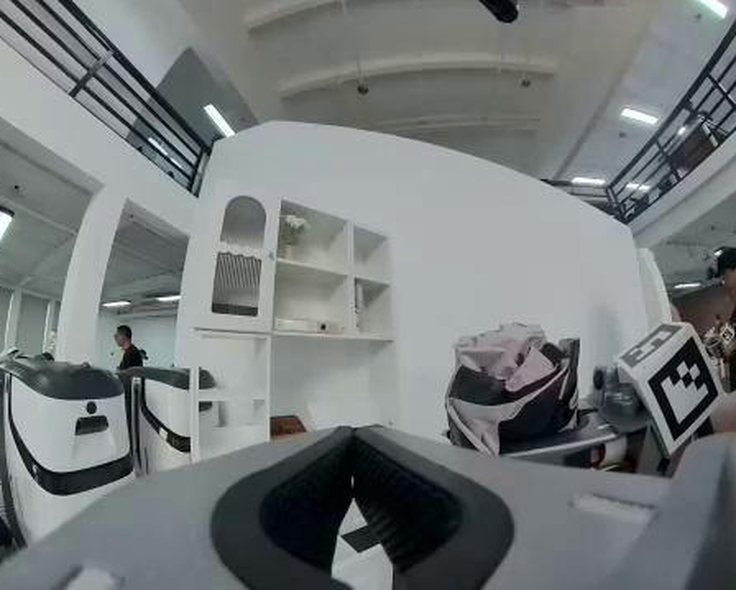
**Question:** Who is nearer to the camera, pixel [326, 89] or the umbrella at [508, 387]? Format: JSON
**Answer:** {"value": "umbrella at [508, 387]"}

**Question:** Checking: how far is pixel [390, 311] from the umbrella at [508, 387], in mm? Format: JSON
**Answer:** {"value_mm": 1217}

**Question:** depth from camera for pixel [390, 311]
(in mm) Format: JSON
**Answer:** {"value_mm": 1390}

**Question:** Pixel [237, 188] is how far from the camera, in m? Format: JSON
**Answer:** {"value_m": 0.954}

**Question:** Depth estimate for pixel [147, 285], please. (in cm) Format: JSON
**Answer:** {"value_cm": 369.9}

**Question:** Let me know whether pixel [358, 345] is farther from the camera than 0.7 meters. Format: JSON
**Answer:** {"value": true}

